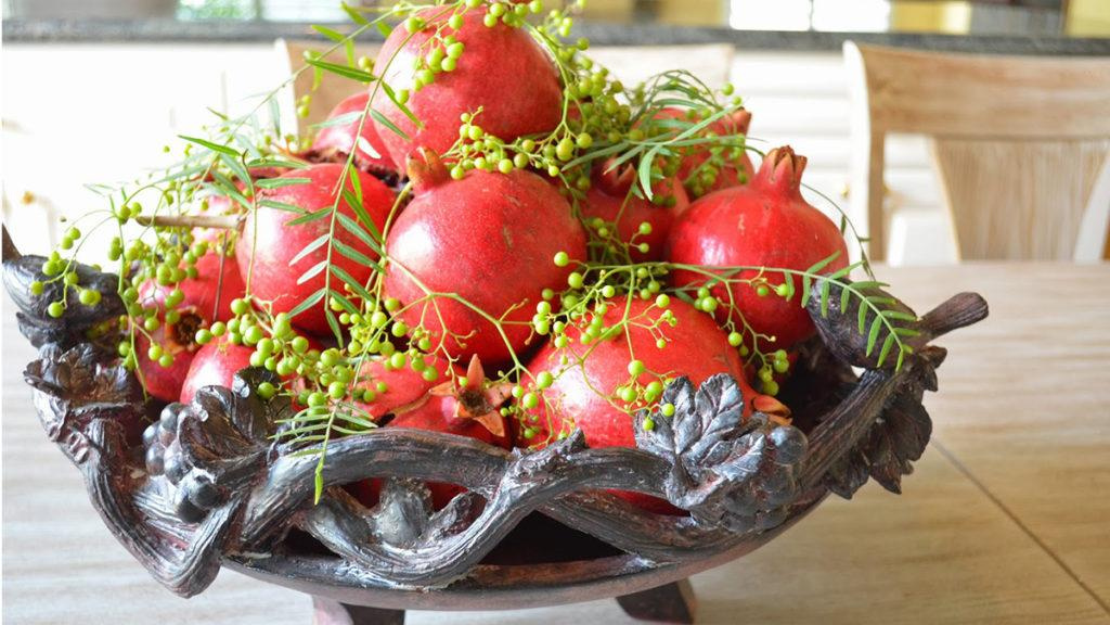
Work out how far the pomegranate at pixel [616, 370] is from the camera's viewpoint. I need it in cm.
64.8

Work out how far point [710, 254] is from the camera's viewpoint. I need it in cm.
69.2

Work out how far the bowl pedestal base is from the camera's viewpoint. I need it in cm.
76.8

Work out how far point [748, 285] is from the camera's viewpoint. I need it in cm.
68.9

